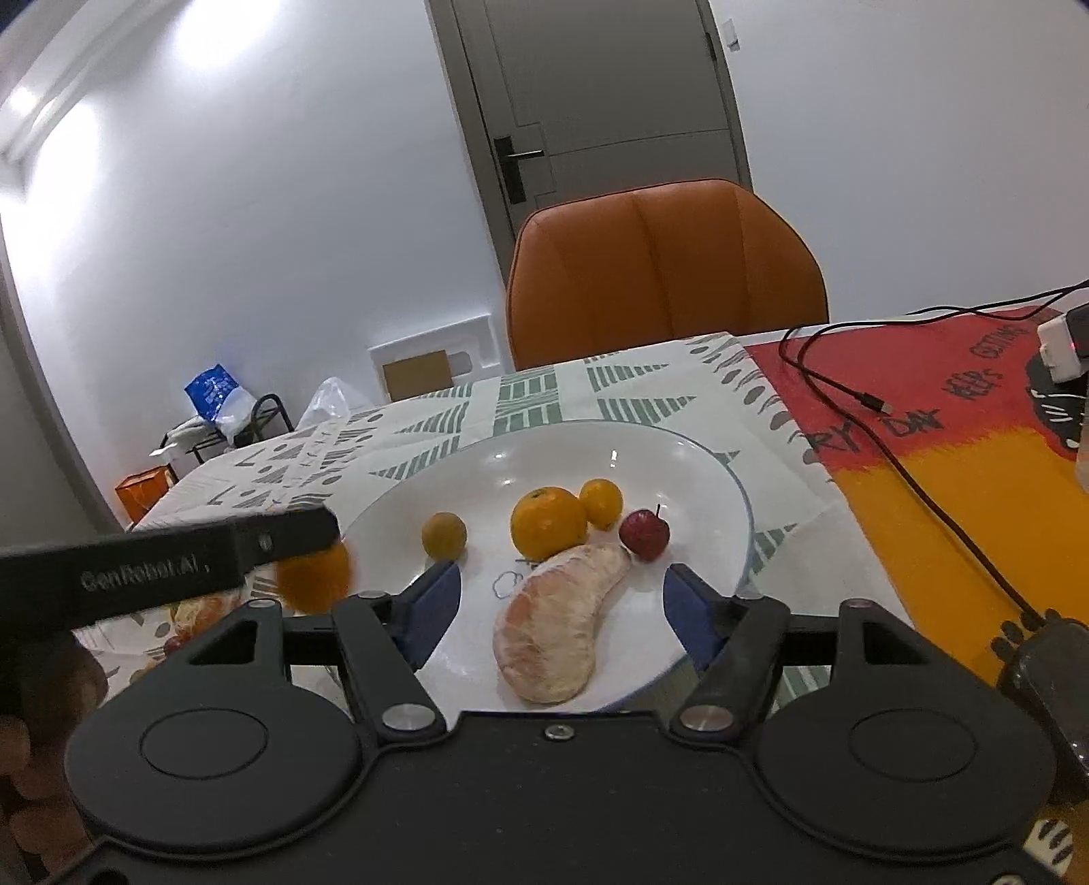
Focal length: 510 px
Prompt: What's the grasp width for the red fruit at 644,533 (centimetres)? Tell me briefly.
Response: Approximately 2.3 cm.

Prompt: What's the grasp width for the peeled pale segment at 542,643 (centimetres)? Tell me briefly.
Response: Approximately 3.7 cm.

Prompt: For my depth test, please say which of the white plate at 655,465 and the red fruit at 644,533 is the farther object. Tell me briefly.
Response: Probably the white plate.

